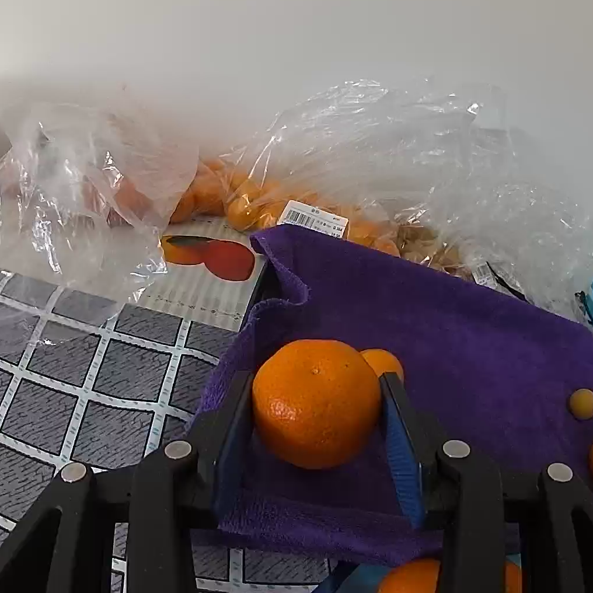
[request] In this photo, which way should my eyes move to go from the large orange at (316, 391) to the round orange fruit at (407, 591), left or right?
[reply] Right
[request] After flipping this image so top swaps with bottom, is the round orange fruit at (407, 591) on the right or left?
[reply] Right
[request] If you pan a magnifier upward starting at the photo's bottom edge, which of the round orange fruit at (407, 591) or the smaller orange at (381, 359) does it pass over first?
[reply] The round orange fruit
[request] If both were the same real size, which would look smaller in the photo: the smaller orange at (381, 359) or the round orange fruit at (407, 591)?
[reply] The smaller orange
